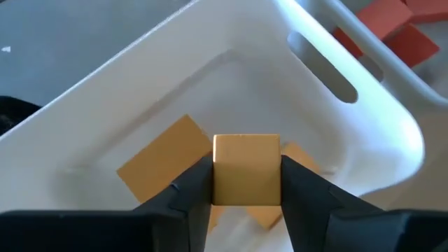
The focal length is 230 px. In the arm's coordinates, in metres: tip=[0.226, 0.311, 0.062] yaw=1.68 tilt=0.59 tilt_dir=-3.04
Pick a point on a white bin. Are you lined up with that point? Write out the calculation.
White bin: pixel (212, 67)
Going straight down, the gripper lands at: (246, 167)
Error right in the image ≈ -0.022 m
Error up in the image ≈ 0.087 m
Image right, in the arm's axes = (cos(yaw), sin(yaw)) = (cos(1.68), sin(1.68)) = (-0.109, 0.994)
Image up, in the arm's axes = (-sin(yaw), cos(yaw)) = (-0.994, -0.109)
Move = error right × image right + error up × image up = -0.022 × (-0.109, 0.994) + 0.087 × (-0.994, -0.109) = (-0.084, -0.031) m
Target = tip + move = (0.226, 0.311) + (-0.084, -0.031) = (0.142, 0.280) m
Distance to move = √((-0.084)² + (-0.031)²) = 0.090 m
Lined up (within 0.02 m)? 0.090 ≥ 0.02, so no
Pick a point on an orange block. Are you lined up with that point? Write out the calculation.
Orange block: pixel (413, 46)
Going straight down, the gripper lands at: (246, 167)
Error right in the image ≈ 0.136 m
Error up in the image ≈ 0.097 m
Image right, in the arm's axes = (cos(yaw), sin(yaw)) = (cos(1.68), sin(1.68)) = (-0.109, 0.994)
Image up, in the arm's axes = (-sin(yaw), cos(yaw)) = (-0.994, -0.109)
Move = error right × image right + error up × image up = 0.136 × (-0.109, 0.994) + 0.097 × (-0.994, -0.109) = (-0.111, 0.125) m
Target = tip + move = (0.226, 0.311) + (-0.111, 0.125) = (0.115, 0.436) m
Distance to move = √((-0.111)² + 0.125²) = 0.167 m
Lined up (within 0.02 m)? 0.167 ≥ 0.02, so no
